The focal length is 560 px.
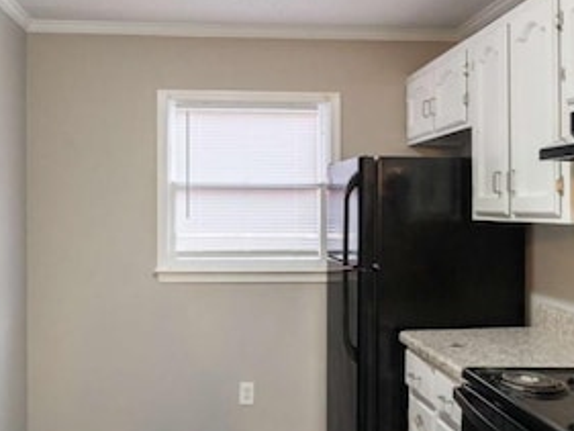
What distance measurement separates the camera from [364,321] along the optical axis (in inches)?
98.8

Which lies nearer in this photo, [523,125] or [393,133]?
[523,125]

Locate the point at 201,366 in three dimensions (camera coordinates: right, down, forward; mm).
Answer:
(-502, 865, 3190)

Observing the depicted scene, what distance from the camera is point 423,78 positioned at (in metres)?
3.04

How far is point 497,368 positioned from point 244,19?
7.10 ft

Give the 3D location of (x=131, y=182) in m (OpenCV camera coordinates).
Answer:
(-0.89, -0.19, 3.13)

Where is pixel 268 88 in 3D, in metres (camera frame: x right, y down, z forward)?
(-0.12, -0.73, 3.23)

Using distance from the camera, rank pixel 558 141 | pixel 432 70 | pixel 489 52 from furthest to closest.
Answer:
pixel 432 70 → pixel 489 52 → pixel 558 141

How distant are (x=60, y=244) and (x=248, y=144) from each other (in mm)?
1212

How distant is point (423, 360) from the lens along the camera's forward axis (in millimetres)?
2258

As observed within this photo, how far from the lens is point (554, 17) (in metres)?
1.92

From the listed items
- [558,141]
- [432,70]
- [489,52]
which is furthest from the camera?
[432,70]

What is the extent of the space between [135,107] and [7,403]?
1.70 m

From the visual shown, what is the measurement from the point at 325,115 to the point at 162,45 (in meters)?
1.02

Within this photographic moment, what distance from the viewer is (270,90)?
127 inches

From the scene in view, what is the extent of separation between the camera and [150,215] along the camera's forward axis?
3.15 m

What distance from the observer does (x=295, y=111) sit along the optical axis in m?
3.28

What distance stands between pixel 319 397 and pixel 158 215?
55.5 inches

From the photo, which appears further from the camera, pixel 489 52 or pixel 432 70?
pixel 432 70

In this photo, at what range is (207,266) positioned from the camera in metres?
3.19

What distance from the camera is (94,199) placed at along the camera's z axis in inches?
122

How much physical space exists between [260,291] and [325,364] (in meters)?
0.57

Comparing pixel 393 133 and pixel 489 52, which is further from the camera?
pixel 393 133
